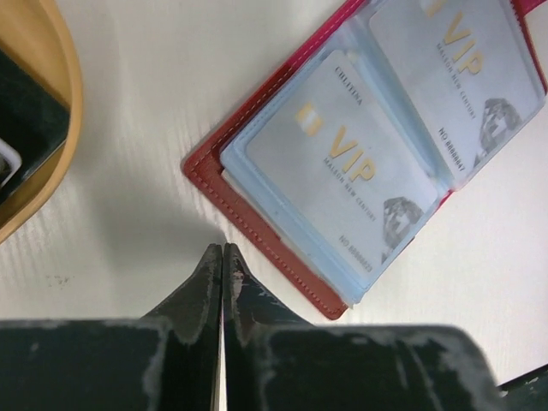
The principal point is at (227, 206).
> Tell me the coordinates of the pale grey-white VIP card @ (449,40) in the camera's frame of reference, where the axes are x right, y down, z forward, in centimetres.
9.2, -6.8, 15.1
